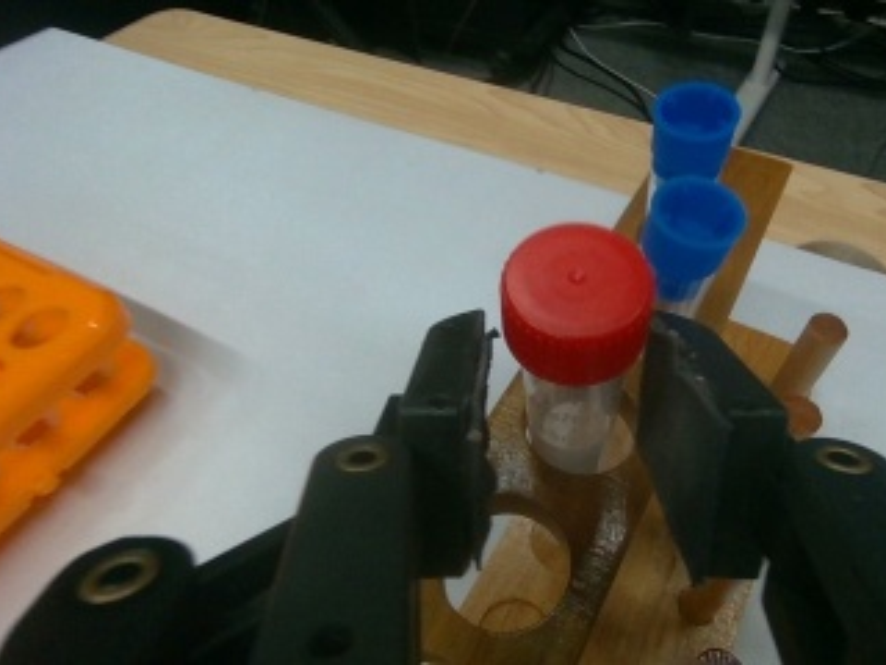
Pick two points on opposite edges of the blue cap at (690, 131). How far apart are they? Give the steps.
Actual size ≈ 1.4 cm
Opposite edges: (654, 131), (732, 131)
Size in pixels = 732 − 654 = 78 px
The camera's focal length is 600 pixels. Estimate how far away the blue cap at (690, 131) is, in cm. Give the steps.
Distance from the camera = focal length × actual size ÷ size in pixels = 600 × 1.4 ÷ 78 = 10.8 cm
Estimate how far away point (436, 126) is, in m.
0.377
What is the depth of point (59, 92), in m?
0.381
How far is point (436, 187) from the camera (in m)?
0.306
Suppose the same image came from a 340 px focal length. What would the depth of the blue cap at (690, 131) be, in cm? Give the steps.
Distance from the camera = focal length × actual size ÷ size in pixels = 340 × 1.4 ÷ 78 = 6.1 cm
